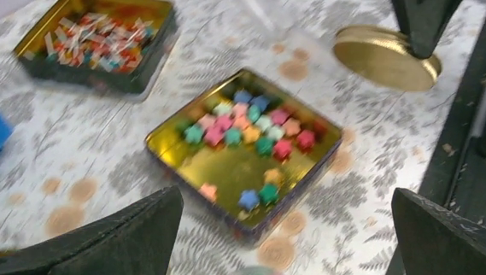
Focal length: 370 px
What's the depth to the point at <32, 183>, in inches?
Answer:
I'd estimate 18.2 inches.
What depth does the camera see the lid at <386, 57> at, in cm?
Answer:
The camera is 24.4 centimetres from the lid at <386, 57>.
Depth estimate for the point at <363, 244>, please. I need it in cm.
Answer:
It's 39.5 centimetres away.
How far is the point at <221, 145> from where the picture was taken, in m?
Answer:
Somewhere near 0.479 metres.
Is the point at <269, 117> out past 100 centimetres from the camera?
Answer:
Nope.
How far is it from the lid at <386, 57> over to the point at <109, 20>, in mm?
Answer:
Approximately 512 millimetres.
